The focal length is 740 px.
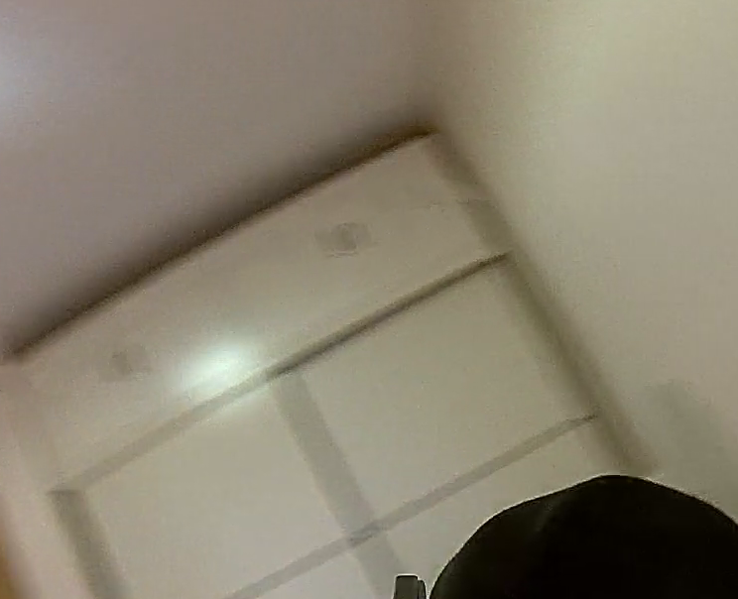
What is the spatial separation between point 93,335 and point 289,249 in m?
0.75

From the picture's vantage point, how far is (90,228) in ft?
7.42

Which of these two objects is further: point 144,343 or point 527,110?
point 144,343

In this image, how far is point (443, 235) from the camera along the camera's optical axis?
94.67 inches

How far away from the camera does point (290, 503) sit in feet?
7.07

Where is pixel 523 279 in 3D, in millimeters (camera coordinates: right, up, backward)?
(482, 70, -2299)

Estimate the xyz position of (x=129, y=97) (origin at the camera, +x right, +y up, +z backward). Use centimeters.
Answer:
(-67.2, 58.3, -196.2)

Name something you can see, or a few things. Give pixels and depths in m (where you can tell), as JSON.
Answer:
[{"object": "black cloth", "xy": [635, 578]}, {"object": "white wardrobe", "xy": [327, 390], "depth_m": 2.271}]

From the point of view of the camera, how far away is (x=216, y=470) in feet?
7.36

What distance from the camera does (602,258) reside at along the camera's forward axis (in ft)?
5.62

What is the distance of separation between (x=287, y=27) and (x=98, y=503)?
1.59 metres

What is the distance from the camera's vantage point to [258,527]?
214.7 centimetres

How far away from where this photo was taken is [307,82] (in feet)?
7.31

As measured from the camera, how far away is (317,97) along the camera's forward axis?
90.02 inches

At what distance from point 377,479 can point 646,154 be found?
1.25 meters

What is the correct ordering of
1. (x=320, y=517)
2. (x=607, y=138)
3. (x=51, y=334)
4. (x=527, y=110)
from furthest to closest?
(x=51, y=334)
(x=320, y=517)
(x=527, y=110)
(x=607, y=138)

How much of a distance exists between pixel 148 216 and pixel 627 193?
153.6cm

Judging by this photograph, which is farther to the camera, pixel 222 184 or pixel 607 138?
pixel 222 184
